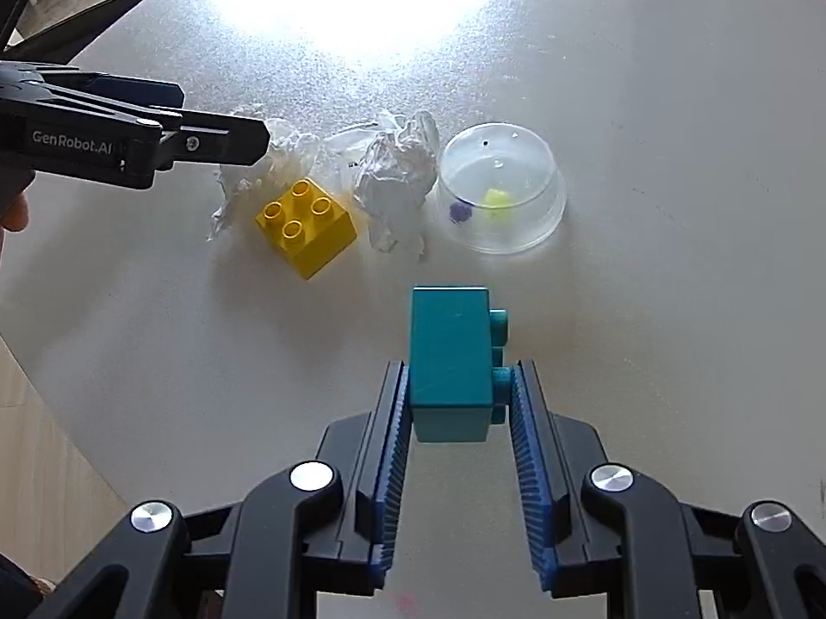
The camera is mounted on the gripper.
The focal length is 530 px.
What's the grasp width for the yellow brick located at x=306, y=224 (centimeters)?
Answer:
3.2 cm.
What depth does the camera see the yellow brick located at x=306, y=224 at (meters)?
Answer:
0.218 m.
